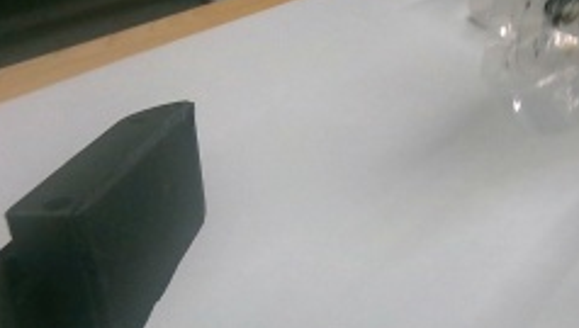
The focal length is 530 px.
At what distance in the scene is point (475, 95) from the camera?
0.40 metres

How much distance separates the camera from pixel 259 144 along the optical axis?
14.26 inches

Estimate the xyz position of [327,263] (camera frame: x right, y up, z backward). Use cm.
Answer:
(2.1, -5.4, -28.7)

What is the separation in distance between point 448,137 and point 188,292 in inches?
7.91

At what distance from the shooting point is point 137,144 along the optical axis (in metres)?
0.09

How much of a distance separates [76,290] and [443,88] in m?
0.38

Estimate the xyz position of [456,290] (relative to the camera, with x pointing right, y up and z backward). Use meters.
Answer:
(0.088, -0.067, -0.270)

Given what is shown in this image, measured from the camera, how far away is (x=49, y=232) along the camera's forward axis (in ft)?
0.23

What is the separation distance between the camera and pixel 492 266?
0.920 feet

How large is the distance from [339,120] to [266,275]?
0.14 metres

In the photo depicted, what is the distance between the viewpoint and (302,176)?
337 mm

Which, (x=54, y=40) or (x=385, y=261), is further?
(x=54, y=40)

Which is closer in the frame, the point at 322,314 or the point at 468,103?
the point at 322,314

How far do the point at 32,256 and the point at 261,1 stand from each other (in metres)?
0.51

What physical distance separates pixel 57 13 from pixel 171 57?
62.33 inches

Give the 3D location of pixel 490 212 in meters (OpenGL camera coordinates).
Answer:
(0.123, -0.030, -0.310)

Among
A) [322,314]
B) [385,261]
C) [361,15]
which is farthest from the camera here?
[361,15]

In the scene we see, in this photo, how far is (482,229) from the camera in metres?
0.30

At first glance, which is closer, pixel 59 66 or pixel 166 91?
pixel 166 91

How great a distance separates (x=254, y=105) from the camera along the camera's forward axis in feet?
1.29

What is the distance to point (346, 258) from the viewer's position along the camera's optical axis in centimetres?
28.9

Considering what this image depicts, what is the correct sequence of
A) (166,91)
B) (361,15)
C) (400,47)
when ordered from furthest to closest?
1. (361,15)
2. (400,47)
3. (166,91)

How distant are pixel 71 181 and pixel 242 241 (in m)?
0.23
